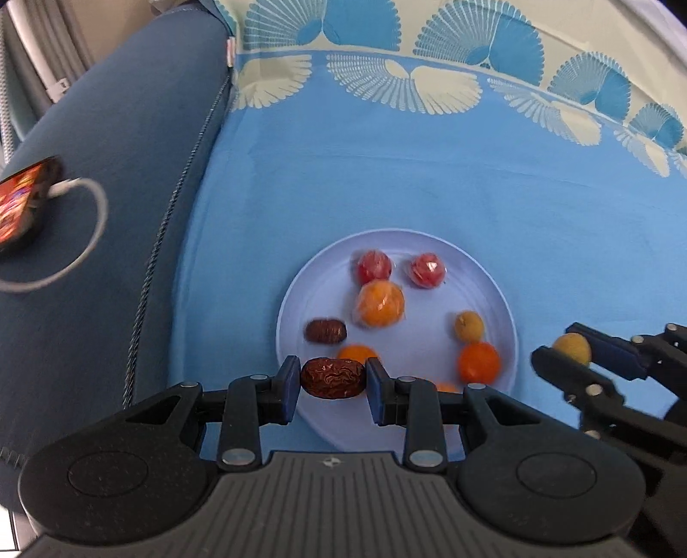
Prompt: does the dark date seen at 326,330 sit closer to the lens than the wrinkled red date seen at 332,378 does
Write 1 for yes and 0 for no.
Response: 0

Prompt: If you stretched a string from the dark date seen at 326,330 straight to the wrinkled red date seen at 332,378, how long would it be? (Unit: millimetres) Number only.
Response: 115

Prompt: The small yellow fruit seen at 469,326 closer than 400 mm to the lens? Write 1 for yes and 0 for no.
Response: 1

